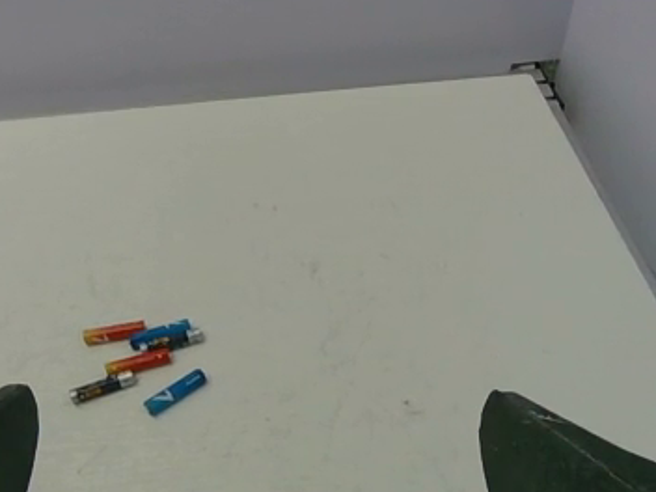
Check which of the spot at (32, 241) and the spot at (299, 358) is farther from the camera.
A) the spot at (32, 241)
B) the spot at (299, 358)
A) the spot at (32, 241)

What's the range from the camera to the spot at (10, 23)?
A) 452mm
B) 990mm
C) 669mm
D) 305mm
C) 669mm

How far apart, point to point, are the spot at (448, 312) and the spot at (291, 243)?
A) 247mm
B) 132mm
B) 132mm

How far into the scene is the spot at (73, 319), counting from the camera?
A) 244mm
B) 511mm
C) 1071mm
B) 511mm

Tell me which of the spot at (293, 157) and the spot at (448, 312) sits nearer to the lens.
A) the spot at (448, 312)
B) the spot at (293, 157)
A) the spot at (448, 312)

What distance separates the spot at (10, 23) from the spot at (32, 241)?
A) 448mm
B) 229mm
B) 229mm

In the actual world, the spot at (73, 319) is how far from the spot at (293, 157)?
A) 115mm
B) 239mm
B) 239mm

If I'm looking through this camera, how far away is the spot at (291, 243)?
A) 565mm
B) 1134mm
A) 565mm

